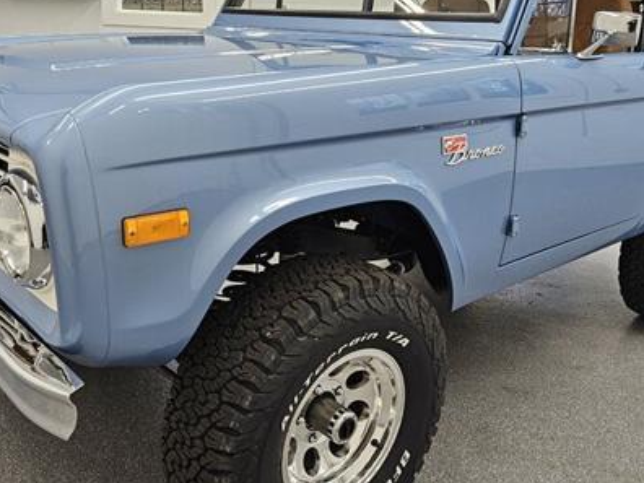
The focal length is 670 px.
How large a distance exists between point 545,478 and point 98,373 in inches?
65.9

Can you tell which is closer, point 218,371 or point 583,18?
point 218,371

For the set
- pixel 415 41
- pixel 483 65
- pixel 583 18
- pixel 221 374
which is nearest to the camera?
pixel 221 374

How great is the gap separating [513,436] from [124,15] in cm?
684

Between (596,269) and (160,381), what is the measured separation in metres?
2.58

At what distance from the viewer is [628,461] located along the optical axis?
2182 millimetres

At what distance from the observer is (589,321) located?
126 inches

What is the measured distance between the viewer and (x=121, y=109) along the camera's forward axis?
1.17m

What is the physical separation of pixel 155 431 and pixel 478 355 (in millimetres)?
1341

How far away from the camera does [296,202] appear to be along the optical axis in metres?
1.40

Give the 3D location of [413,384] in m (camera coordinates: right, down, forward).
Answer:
(0.24, 0.37, 1.77)

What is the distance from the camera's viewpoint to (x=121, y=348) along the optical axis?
50.5 inches

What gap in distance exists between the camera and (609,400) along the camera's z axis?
2.53 metres

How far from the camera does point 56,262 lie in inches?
46.6

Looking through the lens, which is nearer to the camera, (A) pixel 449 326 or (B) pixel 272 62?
(B) pixel 272 62

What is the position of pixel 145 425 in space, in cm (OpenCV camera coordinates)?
(-59, 62, 233)

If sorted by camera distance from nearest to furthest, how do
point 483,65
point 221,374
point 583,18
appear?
point 221,374 → point 483,65 → point 583,18

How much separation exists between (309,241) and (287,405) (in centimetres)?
50

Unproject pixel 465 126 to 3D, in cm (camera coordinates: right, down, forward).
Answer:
(37, -30, 173)

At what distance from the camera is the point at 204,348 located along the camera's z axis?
152cm

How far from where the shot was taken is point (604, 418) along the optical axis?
2.42 metres

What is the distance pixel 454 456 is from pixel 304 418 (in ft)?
2.42

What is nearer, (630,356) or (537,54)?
(537,54)
